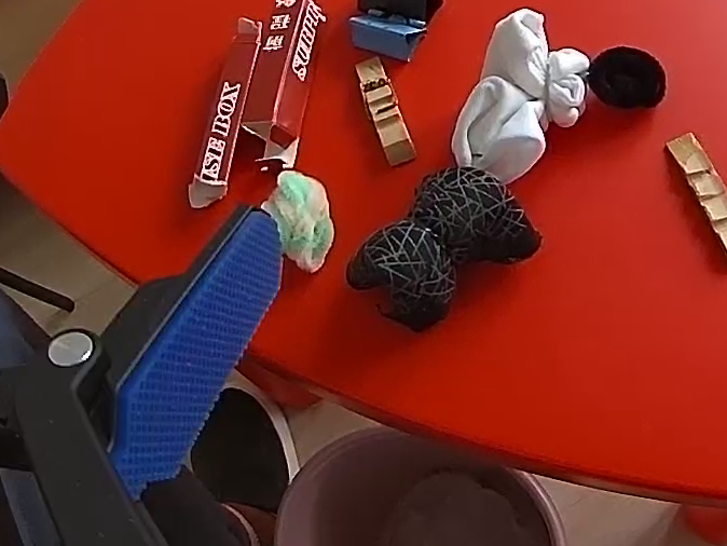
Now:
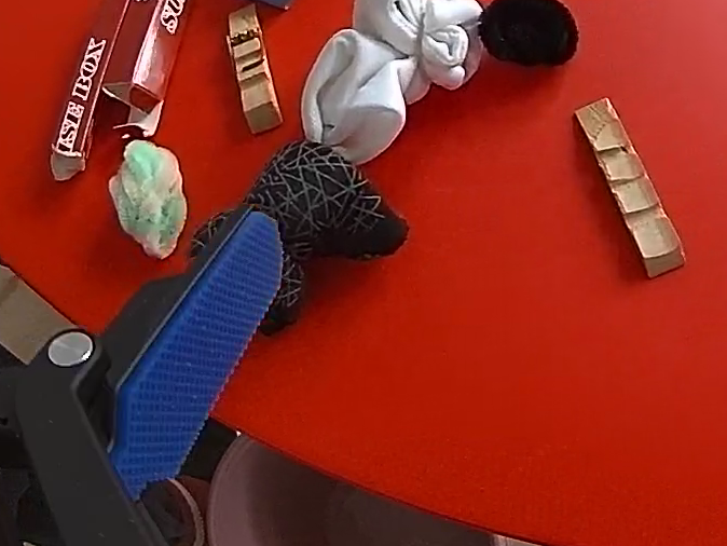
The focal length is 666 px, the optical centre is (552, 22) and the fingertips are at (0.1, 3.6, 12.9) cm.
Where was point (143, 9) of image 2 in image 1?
[274, 57]
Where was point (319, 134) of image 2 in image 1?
[469, 161]
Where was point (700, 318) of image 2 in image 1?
out of view
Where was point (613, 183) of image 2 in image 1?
[701, 198]
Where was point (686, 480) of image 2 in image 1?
out of view
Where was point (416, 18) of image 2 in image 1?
[543, 68]
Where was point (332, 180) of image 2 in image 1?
[489, 196]
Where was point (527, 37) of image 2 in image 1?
[629, 84]
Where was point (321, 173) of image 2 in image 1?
[480, 190]
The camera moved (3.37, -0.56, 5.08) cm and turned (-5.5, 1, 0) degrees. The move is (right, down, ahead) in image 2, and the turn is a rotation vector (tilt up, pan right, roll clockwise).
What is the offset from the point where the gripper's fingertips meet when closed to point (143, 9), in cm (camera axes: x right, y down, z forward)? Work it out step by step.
In image 1: (274, 57)
Lens distortion: too large to triangulate
Depth by eye ≈ 23.1 cm
Right of the camera ≈ -16.4 cm
Down from the camera ≈ -0.5 cm
From the fingertips = (right, down, depth) - fingertips = (-16.4, -0.5, 23.1) - (0.1, 3.6, 12.9) = (-16.5, -4.1, 10.2) cm
Would closing now pinch that exact spot? no
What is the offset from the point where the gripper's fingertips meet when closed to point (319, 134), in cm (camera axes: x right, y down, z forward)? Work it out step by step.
In image 1: (469, 161)
Lens distortion: too large to triangulate
Depth by eye ≈ 17.9 cm
Right of the camera ≈ -6.6 cm
Down from the camera ≈ 3.2 cm
From the fingertips = (right, down, depth) - fingertips = (-6.6, 3.2, 17.9) - (0.1, 3.6, 12.9) = (-6.7, -0.4, 5.0) cm
Would closing now pinch that exact spot? no
